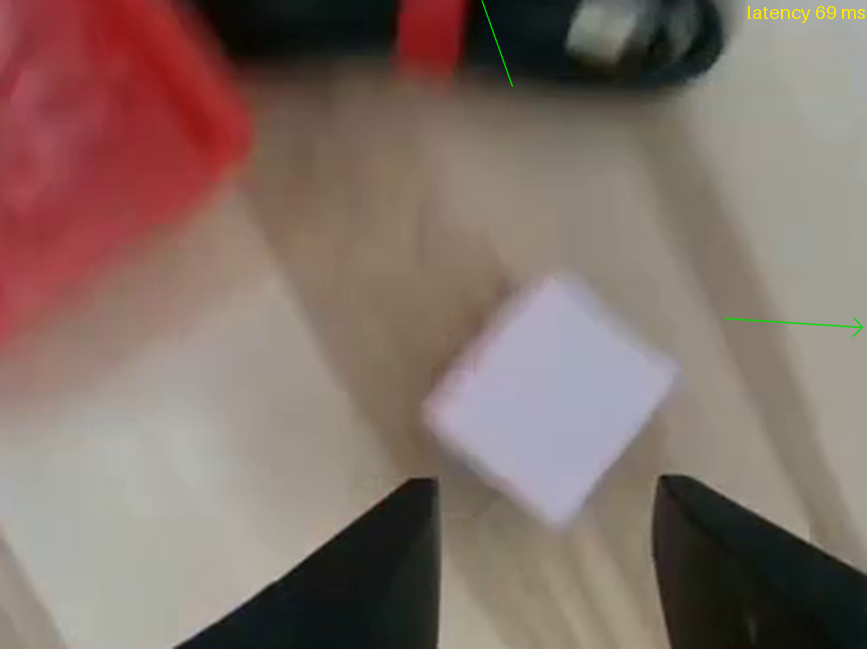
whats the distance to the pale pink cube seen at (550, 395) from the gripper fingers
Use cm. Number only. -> 8.7
